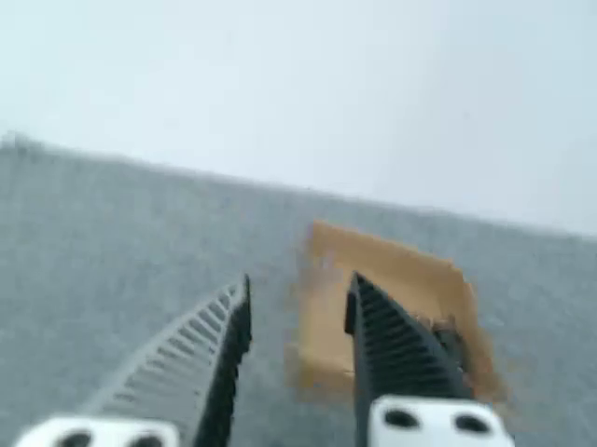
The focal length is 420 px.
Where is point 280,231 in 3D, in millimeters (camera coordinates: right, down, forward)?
(-18, 5, 411)

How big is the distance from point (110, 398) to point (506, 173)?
1.818ft

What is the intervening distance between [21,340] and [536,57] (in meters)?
0.52

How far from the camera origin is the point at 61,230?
0.35m

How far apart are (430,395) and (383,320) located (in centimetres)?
3.0

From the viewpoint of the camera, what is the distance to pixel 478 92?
0.46 meters

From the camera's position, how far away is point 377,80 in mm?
448

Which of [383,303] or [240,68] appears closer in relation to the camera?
[383,303]

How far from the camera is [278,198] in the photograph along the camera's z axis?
0.45 m

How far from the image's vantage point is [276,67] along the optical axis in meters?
0.43

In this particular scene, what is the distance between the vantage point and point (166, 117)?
45.9cm

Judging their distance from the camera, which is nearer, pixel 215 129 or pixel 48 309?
pixel 48 309

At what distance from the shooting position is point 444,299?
1.271 ft

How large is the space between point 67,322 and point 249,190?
8.70 inches

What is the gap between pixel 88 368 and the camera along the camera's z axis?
26.5 centimetres

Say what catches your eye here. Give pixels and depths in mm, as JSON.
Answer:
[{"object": "box", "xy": [326, 307], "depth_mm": 346}]

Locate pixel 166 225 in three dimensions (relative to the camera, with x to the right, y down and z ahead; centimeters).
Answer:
(-12.0, -0.1, 38.3)

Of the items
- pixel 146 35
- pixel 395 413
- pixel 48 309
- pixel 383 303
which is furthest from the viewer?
pixel 146 35
